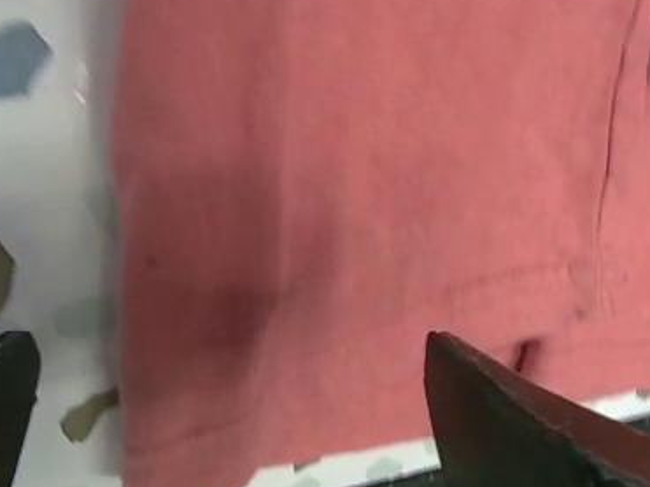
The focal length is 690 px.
The cloth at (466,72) sits seventeen centimetres from the camera.
Relative to the jaws, the side-to-side position of the cloth is six centimetres to the right.
